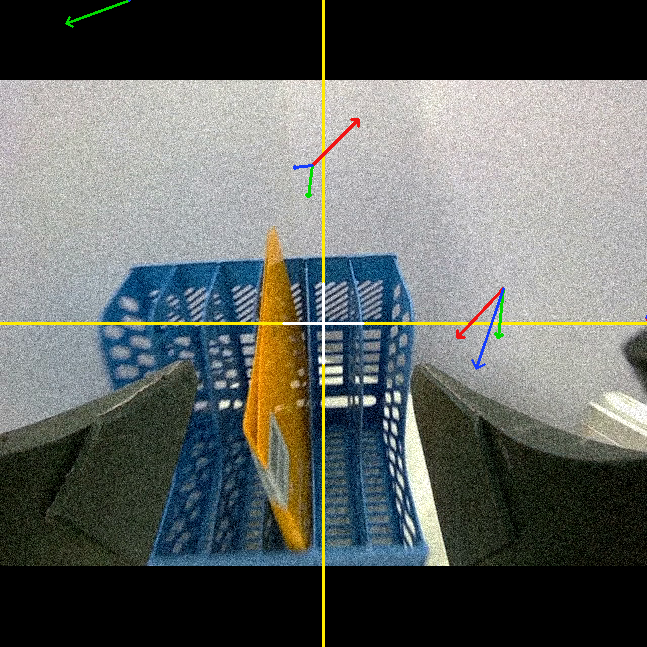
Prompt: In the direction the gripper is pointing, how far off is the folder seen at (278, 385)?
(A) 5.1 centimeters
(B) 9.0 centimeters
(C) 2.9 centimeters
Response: B

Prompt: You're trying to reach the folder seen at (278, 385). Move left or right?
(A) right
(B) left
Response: B

